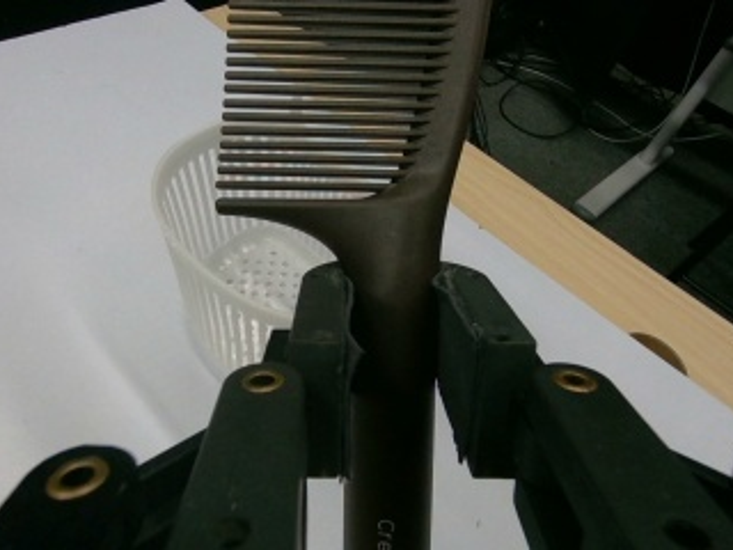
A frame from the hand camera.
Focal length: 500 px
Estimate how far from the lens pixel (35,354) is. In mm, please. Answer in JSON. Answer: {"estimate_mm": 262}
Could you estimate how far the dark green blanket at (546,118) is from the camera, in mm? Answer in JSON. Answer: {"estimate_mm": null}
